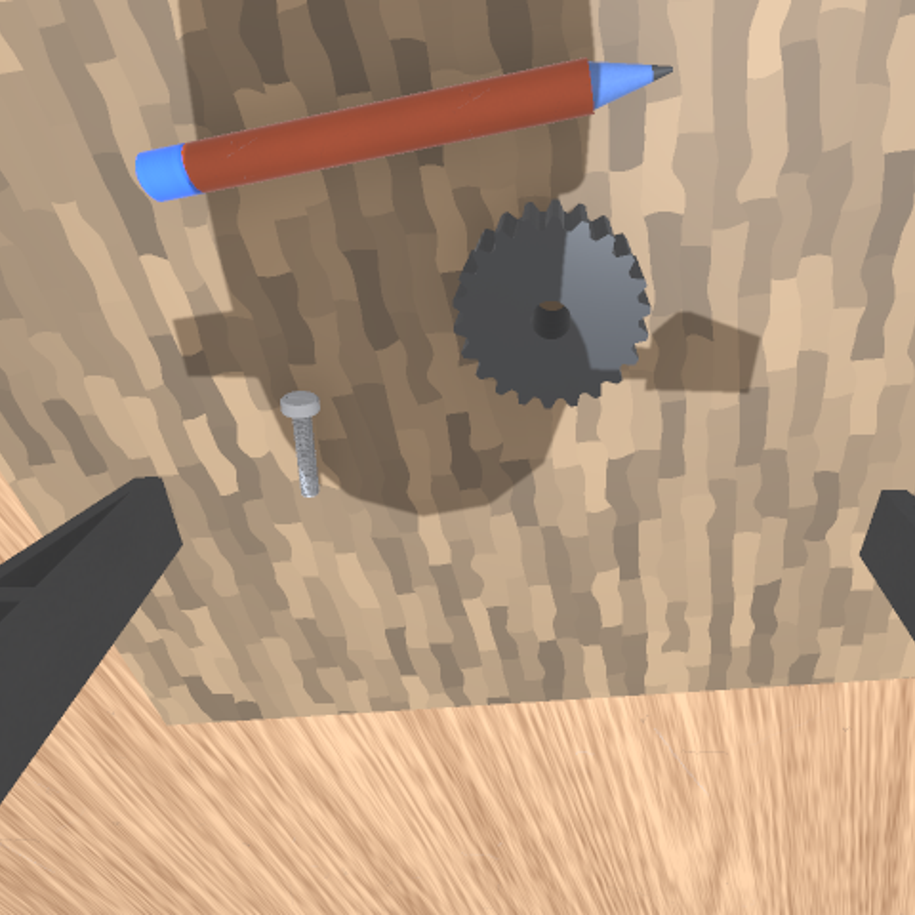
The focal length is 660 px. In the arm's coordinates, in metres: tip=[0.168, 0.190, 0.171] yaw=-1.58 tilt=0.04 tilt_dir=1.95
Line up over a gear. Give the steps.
Gear: pixel (551, 273)
Going straight down, the gripper lands at: (541, 289)
Gap right in the image ≈ 0.003 m
Gap up in the image ≈ 0.011 m
Image right, in the arm's axes = (cos(yaw), sin(yaw)) = (cos(-1.58), sin(-1.58)) = (-0.009, -1.000)
Image up, in the arm's axes = (-sin(yaw), cos(yaw)) = (1.000, -0.009)
Move = gap right * image right + gap up * image up = 0.003 * (-0.009, -1.000) + 0.011 * (1.000, -0.009) = (0.011, -0.003) m
Goal = tip + move = (0.168, 0.190) + (0.011, -0.003) = (0.179, 0.187) m
Distance to move = sqrt(0.011^2 + (-0.003)^2) = 0.011 m
Lined up before moving (within 0.02 m)? 0.011 < 0.02, so yes
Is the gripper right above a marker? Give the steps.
Marker: pixel (389, 126)
Going straight down, the gripper lands at: (541, 289)
Gap right in the image ≈ -0.037 m
Gap up in the image ≈ 0.043 m
Image right, in the arm's axes = (cos(yaw), sin(yaw)) = (cos(-1.58), sin(-1.58)) = (-0.009, -1.000)
Image up, in the arm's axes = (-sin(yaw), cos(yaw)) = (1.000, -0.009)
Move = gap right * image right + gap up * image up = -0.037 * (-0.009, -1.000) + 0.043 * (1.000, -0.009) = (0.043, 0.037) m
Goal = tip + move = (0.168, 0.190) + (0.043, 0.037) = (0.211, 0.227) m
Distance to move = sqrt(0.043^2 + 0.037^2) = 0.057 m
Lined up (within 0.02 m)? 0.057 >= 0.02, so no
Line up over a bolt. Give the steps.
Bolt: pixel (304, 435)
Going straight down, the gripper lands at: (541, 289)
Gap right in the image ≈ -0.074 m
Gap up in the image ≈ -0.047 m
Image right, in the arm's axes = (cos(yaw), sin(yaw)) = (cos(-1.58), sin(-1.58)) = (-0.009, -1.000)
Image up, in the arm's axes = (-sin(yaw), cos(yaw)) = (1.000, -0.009)
Move = gap right * image right + gap up * image up = -0.074 * (-0.009, -1.000) + (-0.047) * (1.000, -0.009) = (-0.046, 0.074) m
Goal = tip + move = (0.168, 0.190) + (-0.046, 0.074) = (0.122, 0.264) m
Distance to move = sqrt((-0.046)^2 + 0.074^2) = 0.087 m
Lined up before moving (within 0.02 m)? 0.087 >= 0.02, so no
